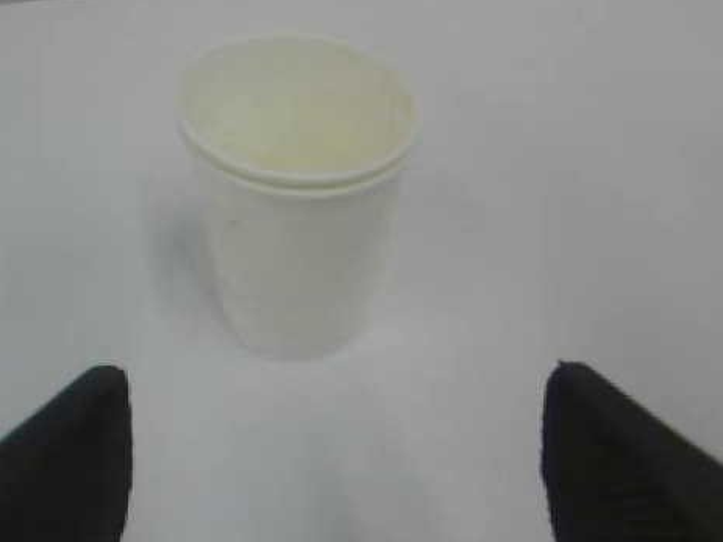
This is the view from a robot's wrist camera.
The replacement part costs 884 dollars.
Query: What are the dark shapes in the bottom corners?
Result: They look like the two fingers of the gripper.
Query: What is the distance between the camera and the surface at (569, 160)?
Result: roughly 13.3 inches
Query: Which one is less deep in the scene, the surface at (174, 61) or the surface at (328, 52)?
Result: the surface at (328, 52)
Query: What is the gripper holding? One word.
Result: Nothing
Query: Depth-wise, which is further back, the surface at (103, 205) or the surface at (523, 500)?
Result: the surface at (103, 205)
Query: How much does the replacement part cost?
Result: The replacement part costs 884 dollars.
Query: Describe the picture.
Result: A plain white cup stands on a pale surface, with two dark, blurry gripper fingers at the lower edges.
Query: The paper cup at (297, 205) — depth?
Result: roughly 7.5 inches
